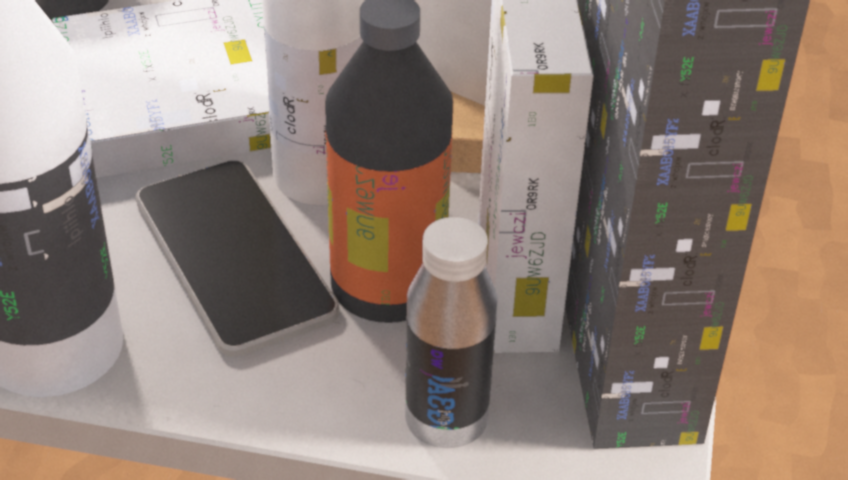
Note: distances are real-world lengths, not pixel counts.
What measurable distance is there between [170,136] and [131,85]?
51 mm

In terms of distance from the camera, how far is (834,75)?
2554mm

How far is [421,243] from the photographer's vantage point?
797 millimetres

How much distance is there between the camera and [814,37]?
2634 millimetres

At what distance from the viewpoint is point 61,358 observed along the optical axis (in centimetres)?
77.2

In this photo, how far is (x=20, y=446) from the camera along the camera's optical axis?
193.6 cm

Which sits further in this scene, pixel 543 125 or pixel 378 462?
pixel 378 462

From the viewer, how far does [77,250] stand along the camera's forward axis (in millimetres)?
735

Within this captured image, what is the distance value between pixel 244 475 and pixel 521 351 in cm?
16.4

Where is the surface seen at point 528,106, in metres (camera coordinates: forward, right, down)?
(0.699, 0.049, -0.063)

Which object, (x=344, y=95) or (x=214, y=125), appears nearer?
(x=344, y=95)

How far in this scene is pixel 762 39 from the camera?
1.954ft

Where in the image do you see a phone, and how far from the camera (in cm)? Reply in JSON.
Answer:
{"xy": [236, 258], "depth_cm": 85.5}

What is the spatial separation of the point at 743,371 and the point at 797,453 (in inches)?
5.91

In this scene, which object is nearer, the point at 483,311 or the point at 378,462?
the point at 483,311

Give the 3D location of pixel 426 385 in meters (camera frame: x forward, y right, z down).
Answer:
(0.740, 0.001, 0.072)

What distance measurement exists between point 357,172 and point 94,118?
0.751ft

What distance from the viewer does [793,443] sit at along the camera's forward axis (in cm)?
196.7
